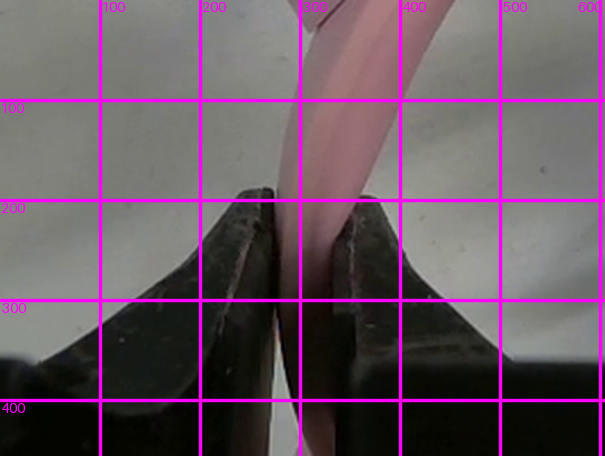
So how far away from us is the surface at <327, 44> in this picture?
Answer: 114 millimeters
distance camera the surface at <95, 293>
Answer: 247 millimeters
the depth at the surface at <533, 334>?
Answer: 269 millimeters
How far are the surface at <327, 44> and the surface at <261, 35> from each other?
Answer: 123 millimeters
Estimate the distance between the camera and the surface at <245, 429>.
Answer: 104 millimeters
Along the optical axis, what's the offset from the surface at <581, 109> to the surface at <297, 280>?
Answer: -125 millimeters
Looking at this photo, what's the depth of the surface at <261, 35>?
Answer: 234 millimeters
